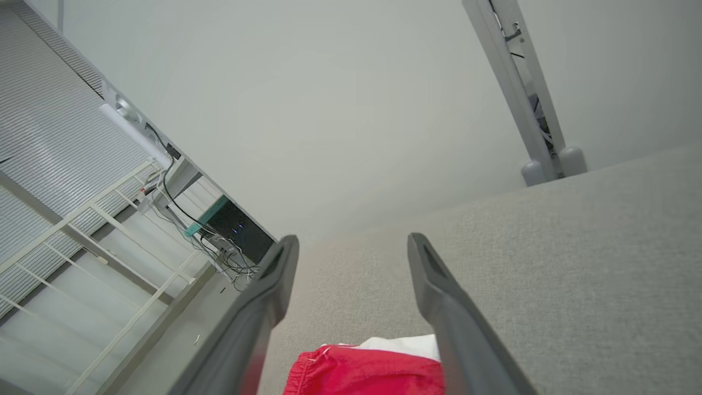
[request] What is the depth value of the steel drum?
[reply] Not in this picture.
